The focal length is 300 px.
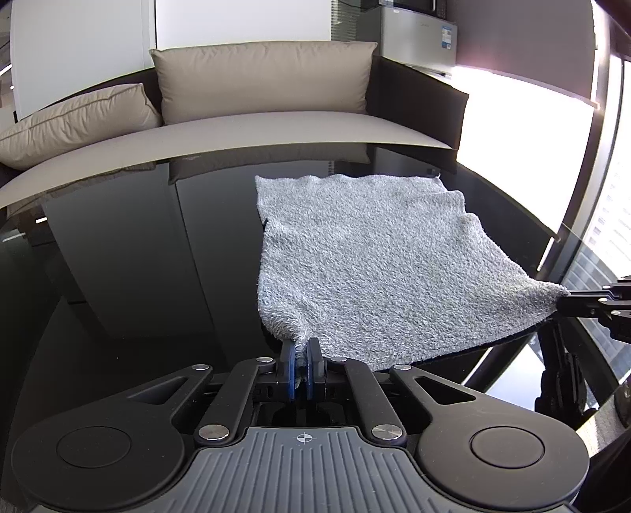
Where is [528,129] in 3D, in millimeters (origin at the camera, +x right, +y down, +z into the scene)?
(1019, -663, 918)

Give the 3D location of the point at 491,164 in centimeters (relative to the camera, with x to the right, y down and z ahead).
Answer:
(97.9, -58.0, 123.0)

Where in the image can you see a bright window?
(532,130)

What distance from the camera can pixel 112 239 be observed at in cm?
29.0

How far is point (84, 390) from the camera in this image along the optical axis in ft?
0.487

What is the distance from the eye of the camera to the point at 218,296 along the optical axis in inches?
8.57

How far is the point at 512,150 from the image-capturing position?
3.502 feet

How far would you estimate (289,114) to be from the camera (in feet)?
3.237

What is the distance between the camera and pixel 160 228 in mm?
301

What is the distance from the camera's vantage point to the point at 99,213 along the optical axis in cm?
34.7

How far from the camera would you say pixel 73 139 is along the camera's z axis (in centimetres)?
87.4

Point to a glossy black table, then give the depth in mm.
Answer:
(138,276), 238 mm

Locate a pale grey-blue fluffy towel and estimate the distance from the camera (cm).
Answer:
[374, 260], 24.0 cm

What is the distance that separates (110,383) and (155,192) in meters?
0.312

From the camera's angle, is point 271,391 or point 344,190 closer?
point 271,391

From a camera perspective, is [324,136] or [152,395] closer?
[152,395]

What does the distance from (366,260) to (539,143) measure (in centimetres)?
131.1

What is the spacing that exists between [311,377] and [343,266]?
0.136 m

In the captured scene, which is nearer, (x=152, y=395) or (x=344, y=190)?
(x=152, y=395)

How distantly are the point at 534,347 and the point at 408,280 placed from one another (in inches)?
4.69
